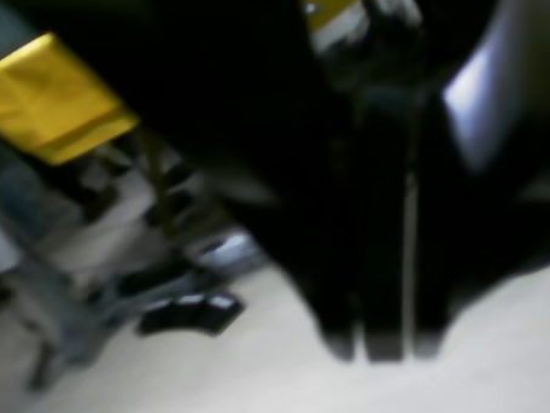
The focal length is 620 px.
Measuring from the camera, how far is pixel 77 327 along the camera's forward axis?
1.898 metres

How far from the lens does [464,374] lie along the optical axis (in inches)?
41.97

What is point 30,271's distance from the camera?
1819mm

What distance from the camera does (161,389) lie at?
1566 mm

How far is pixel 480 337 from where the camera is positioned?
44.17 inches

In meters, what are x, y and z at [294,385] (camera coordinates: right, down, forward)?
(0.027, 0.380, 1.301)

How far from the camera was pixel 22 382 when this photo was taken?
2000 mm

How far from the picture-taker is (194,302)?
181.2cm

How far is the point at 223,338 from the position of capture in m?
1.623

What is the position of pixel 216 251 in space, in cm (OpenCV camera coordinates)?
(-18.4, 13.5, 184.9)

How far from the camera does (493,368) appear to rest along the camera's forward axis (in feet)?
3.424

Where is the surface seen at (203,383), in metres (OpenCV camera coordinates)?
(-0.176, 0.416, 1.495)
